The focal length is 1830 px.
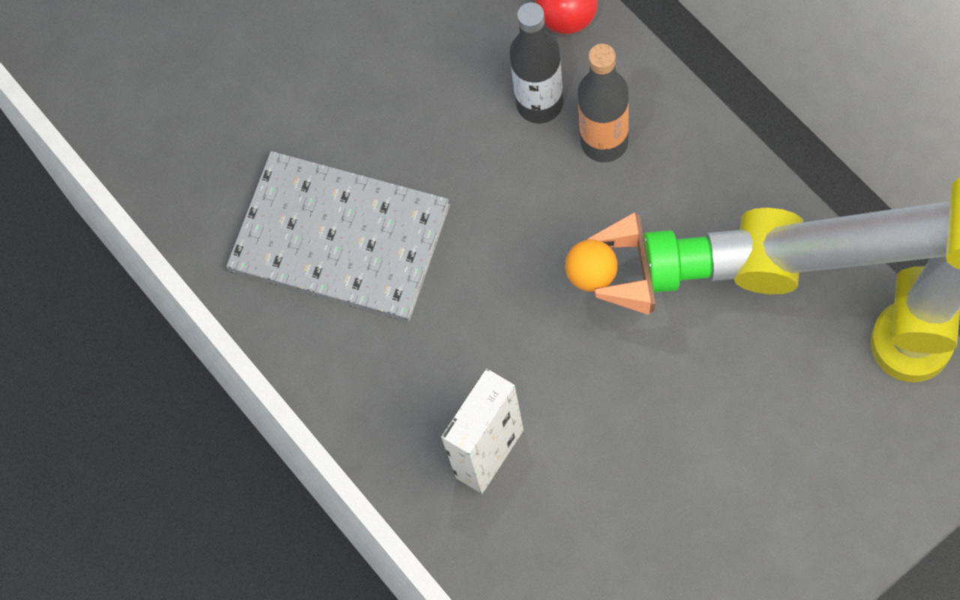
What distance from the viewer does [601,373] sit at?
7.204 ft

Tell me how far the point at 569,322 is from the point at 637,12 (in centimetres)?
114.6

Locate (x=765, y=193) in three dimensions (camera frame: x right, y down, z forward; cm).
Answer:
(35.1, -13.1, 225.8)

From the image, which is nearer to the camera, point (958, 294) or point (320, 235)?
point (958, 294)

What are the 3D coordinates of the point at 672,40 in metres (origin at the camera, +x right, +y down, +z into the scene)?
(0.335, -0.452, 3.197)

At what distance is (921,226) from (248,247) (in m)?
0.841

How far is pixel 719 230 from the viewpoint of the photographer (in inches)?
88.42

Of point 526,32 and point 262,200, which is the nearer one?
point 526,32

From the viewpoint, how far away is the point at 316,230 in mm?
2267

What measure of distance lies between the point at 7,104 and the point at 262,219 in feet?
1.336

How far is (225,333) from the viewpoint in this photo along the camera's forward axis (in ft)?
6.920

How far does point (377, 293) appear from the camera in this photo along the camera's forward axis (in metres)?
2.233

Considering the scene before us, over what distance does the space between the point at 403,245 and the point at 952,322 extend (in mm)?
662

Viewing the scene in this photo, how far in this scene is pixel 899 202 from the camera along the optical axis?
3016mm

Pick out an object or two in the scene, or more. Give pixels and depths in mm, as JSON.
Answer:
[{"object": "bottle", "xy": [603, 107], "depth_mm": 2149}, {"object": "box", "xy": [484, 431], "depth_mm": 1991}]

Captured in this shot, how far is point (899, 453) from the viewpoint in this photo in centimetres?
213.6

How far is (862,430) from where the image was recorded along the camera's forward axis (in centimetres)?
214.9
